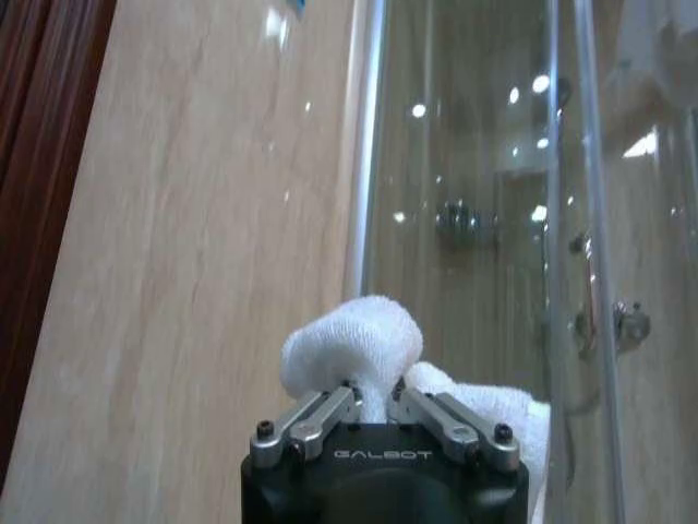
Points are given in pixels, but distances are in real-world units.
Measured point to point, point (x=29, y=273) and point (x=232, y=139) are 10.0in apart.
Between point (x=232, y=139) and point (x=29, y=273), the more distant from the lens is point (x=232, y=139).
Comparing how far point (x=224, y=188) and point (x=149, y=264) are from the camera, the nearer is point (x=149, y=264).
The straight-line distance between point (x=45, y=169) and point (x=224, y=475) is 12.6in.
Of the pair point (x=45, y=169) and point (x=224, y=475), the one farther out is point (x=224, y=475).
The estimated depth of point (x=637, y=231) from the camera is 33.3in.
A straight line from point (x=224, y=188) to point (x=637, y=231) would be 36.6in long.
